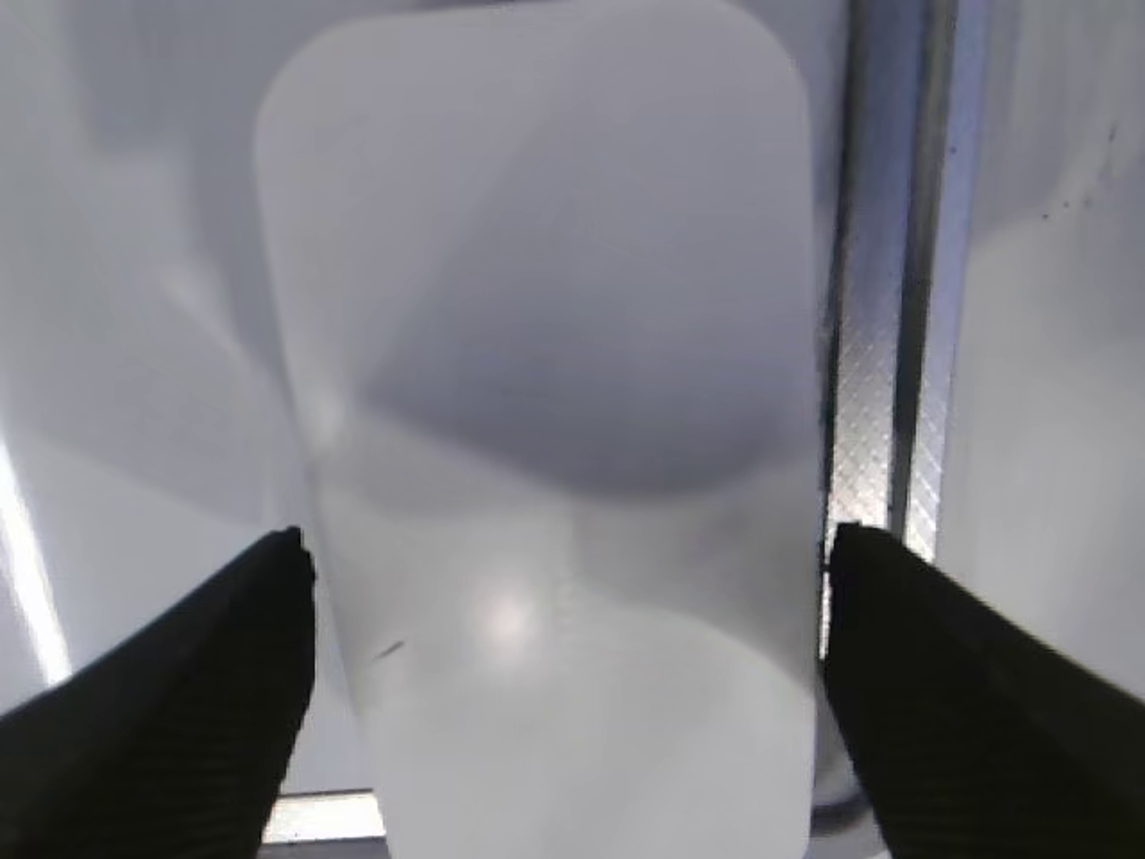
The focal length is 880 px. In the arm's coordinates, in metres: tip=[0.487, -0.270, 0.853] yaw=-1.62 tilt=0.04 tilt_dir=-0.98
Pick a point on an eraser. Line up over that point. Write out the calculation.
Eraser: pixel (539, 342)
Spot straight below the gripper: (559, 481)
Error right in the image ≈ -0.003 m
Error up in the image ≈ 0.026 m
Image right, in the arm's axes = (cos(yaw), sin(yaw)) = (cos(-1.62), sin(-1.62)) = (-0.049, -0.999)
Image up, in the arm's axes = (-sin(yaw), cos(yaw)) = (0.999, -0.049)
Move = error right × image right + error up × image up = -0.003 × (-0.049, -0.999) + 0.026 × (0.999, -0.049) = (0.026, 0.002) m
Target = tip + move = (0.487, -0.270) + (0.026, 0.002) = (0.513, -0.268) m
Distance to move = √(0.026² + 0.002²) = 0.026 m
Already lined up (within 0.02 m)? 0.026 ≥ 0.02, so no
